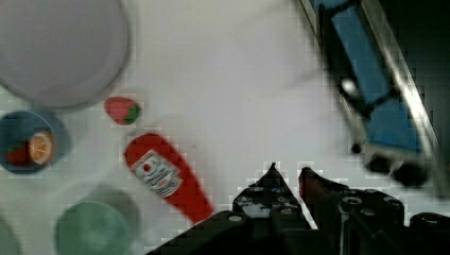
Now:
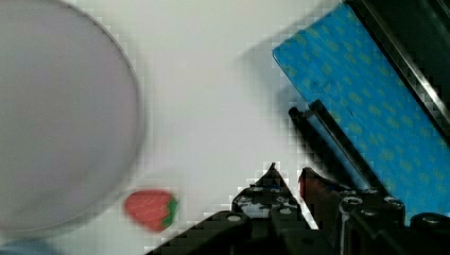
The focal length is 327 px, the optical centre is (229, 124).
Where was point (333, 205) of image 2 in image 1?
on the gripper
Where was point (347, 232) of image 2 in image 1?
on the gripper
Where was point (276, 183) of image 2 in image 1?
on the gripper
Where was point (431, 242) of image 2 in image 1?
on the gripper
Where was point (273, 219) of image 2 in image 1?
on the gripper
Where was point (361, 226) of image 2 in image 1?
on the gripper
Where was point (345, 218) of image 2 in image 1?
on the gripper
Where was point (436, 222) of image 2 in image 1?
on the gripper
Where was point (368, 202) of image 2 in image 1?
on the gripper
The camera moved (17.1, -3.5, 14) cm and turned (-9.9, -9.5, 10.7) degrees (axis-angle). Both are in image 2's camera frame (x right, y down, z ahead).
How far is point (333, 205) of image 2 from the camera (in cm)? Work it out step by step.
Same point in image 1: it moves with the camera, so can't triangulate
Depth ≈ 13.6 cm
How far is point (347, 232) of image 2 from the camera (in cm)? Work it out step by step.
Same point in image 1: it moves with the camera, so can't triangulate
Depth ≈ 12.5 cm
